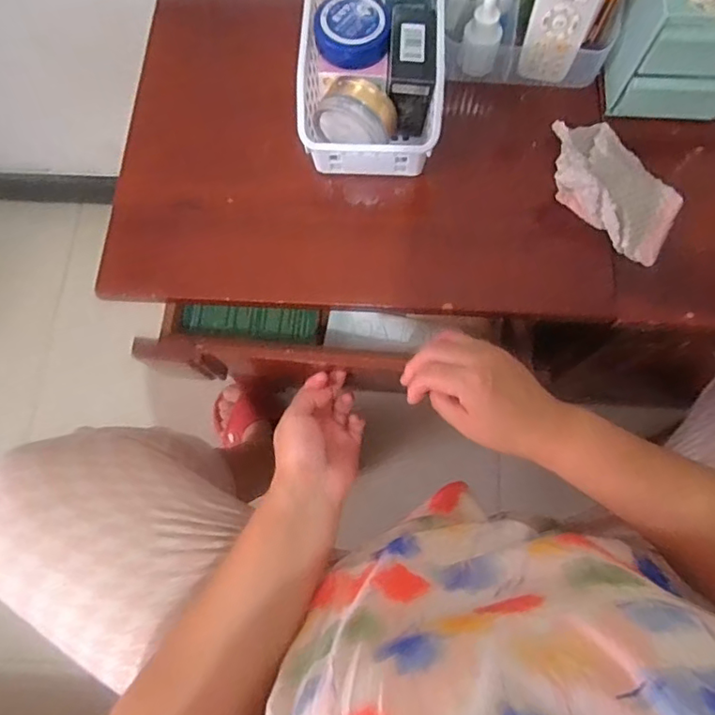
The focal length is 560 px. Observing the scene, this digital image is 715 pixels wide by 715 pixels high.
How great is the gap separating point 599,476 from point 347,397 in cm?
22.4

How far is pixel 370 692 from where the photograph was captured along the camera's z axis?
0.288m

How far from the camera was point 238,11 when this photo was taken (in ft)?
1.846

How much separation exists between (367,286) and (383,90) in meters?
0.174

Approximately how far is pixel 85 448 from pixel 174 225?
0.718 ft

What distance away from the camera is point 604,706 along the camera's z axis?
0.854 feet

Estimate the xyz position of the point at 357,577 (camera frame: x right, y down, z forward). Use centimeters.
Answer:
(0.0, 16.9, 43.9)

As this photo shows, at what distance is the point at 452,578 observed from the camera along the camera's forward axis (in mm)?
410

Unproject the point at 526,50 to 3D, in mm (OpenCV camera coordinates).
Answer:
(159, -289, 512)

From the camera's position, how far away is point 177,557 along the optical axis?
0.474 meters

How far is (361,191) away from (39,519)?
391 mm

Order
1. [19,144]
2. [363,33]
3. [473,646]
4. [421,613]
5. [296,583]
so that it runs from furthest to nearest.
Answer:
[19,144] → [363,33] → [296,583] → [421,613] → [473,646]

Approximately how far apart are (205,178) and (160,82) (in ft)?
0.388

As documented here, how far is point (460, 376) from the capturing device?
432 millimetres

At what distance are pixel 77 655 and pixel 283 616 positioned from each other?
19.5 centimetres

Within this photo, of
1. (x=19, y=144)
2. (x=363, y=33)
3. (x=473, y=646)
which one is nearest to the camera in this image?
(x=473, y=646)

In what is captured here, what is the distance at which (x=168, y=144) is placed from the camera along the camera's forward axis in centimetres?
54.1

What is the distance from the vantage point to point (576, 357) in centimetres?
76.8

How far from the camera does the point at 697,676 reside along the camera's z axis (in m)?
0.259

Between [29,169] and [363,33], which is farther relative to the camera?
[29,169]

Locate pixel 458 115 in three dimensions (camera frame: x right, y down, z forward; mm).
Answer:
(129, -310, 702)

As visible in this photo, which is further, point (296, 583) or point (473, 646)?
point (296, 583)
